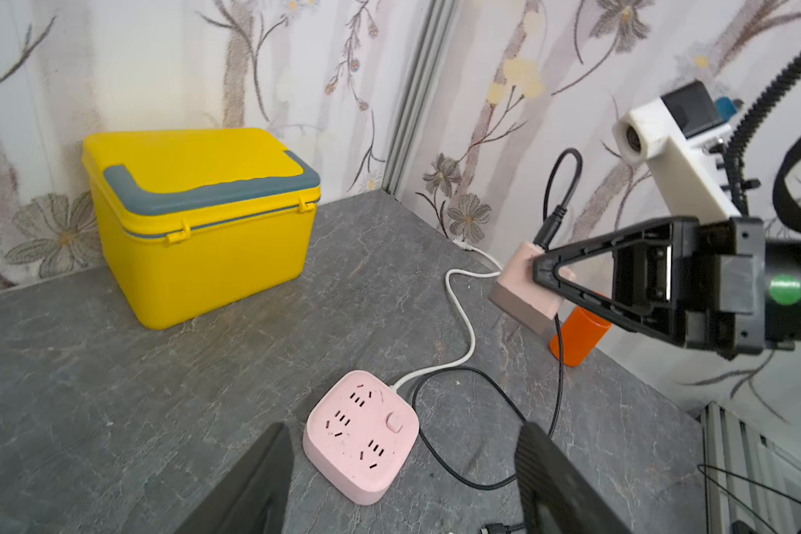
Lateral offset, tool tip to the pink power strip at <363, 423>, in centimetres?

It comes to 3.5 cm left.

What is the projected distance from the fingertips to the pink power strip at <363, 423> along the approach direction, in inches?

Approximately 7.1 in.

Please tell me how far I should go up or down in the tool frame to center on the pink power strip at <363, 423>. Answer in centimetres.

Shift 23.0 cm down.

